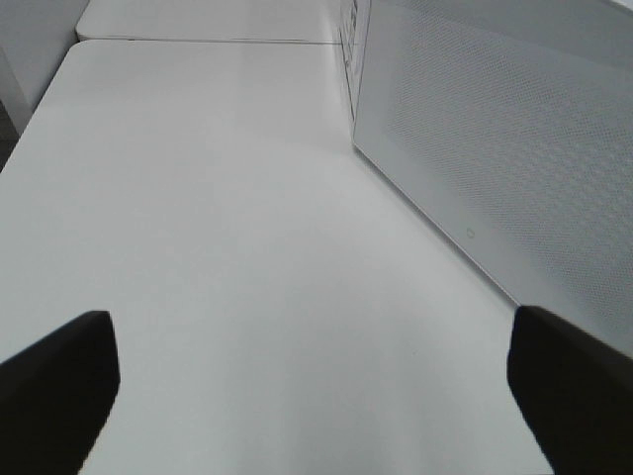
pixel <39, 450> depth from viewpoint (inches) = 3.5
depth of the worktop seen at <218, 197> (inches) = 18.8
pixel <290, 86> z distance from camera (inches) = 24.0
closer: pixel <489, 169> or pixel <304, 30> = pixel <489, 169>
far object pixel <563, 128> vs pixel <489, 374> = pixel <489, 374>
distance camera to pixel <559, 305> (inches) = 14.3
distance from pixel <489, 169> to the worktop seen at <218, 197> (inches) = 9.9
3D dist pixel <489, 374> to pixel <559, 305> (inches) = 2.9
